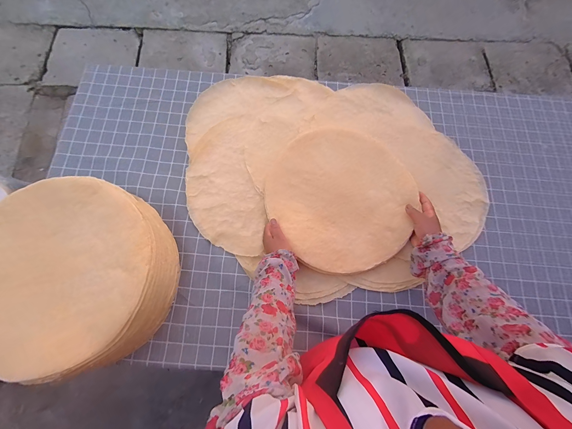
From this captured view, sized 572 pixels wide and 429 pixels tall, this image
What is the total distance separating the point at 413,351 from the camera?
0.955 feet

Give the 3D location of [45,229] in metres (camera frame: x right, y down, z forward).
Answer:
(-0.479, 0.030, 0.503)

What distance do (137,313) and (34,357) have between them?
0.547 ft

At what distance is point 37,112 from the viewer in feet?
5.07

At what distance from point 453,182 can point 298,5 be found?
1.86 m

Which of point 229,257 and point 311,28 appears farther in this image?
point 311,28

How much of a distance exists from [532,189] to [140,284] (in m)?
1.00

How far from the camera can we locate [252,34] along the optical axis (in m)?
1.77

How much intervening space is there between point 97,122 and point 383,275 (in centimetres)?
87.2

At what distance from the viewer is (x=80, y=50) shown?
1.70m

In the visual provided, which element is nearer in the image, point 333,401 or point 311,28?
point 333,401

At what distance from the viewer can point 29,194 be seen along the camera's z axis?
19.98 inches

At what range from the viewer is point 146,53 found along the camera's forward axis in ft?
5.49

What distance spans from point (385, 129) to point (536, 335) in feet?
1.77

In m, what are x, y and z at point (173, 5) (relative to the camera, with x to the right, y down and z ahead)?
(-0.810, -1.502, 1.813)

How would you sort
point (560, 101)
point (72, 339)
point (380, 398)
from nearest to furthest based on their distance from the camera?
point (380, 398) → point (72, 339) → point (560, 101)

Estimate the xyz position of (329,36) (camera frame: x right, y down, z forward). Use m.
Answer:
(0.304, -1.238, 1.752)

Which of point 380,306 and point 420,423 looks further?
point 380,306

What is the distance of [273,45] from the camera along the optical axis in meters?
1.73

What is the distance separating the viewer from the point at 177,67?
5.443ft

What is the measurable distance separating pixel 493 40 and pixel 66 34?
9.780ft

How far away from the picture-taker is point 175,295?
586mm

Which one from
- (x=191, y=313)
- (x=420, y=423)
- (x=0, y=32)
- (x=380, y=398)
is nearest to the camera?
(x=420, y=423)
